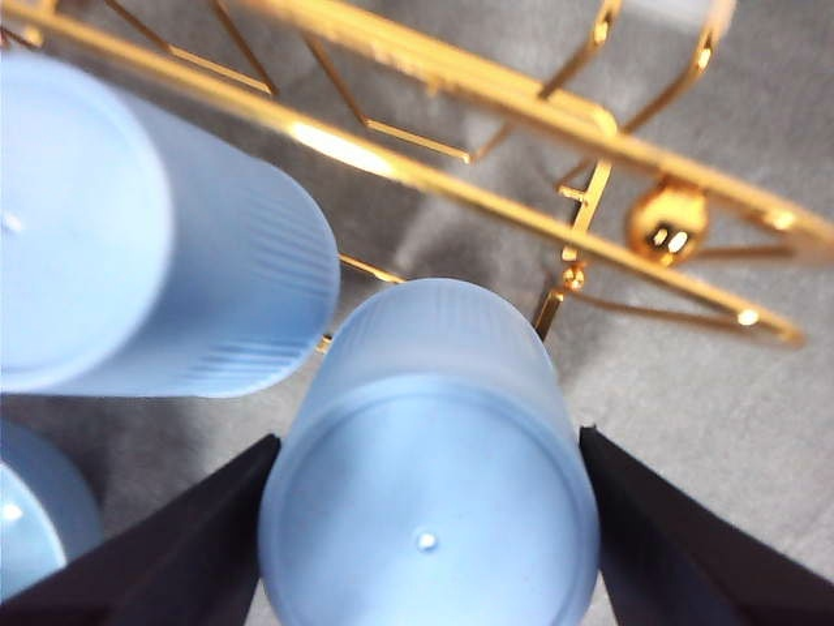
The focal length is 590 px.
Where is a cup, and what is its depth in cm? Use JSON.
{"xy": [430, 496], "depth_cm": 9.2}
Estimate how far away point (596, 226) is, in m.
0.235
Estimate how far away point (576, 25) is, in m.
0.227
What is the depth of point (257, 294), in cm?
13.6
